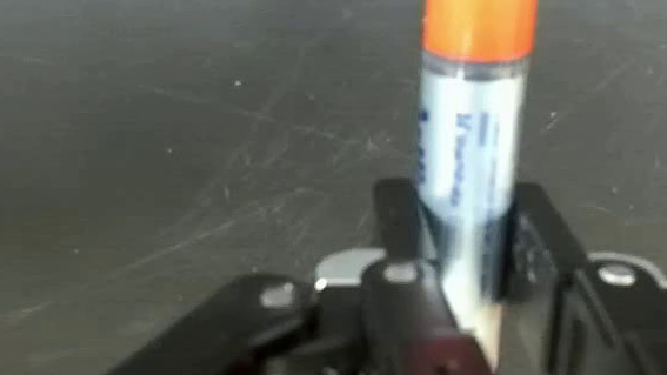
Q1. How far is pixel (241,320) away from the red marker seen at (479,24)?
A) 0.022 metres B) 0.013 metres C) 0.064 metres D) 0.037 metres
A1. C

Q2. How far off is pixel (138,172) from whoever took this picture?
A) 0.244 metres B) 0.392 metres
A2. A

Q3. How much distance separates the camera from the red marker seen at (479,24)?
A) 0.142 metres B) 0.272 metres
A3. A

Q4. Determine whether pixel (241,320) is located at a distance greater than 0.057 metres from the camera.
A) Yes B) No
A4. A

